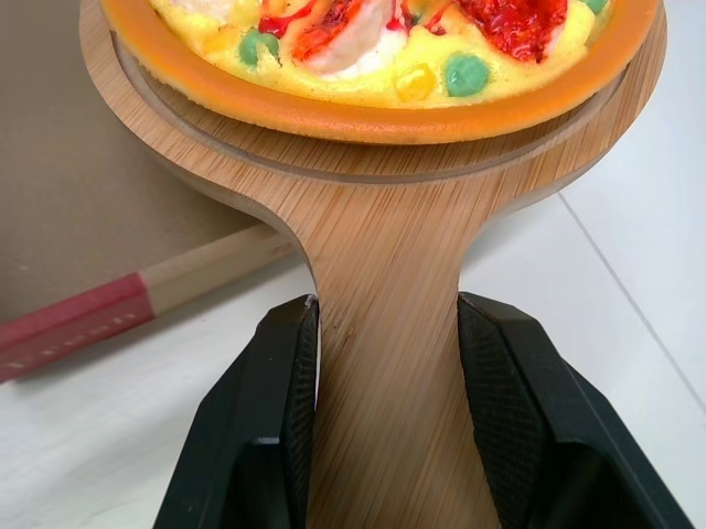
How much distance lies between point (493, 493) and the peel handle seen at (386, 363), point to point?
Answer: The distance is about 3.0 cm.
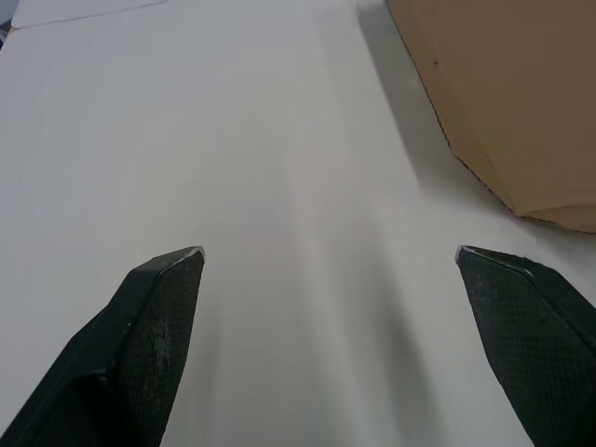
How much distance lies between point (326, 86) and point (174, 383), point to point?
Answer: The distance is about 20.0 cm.
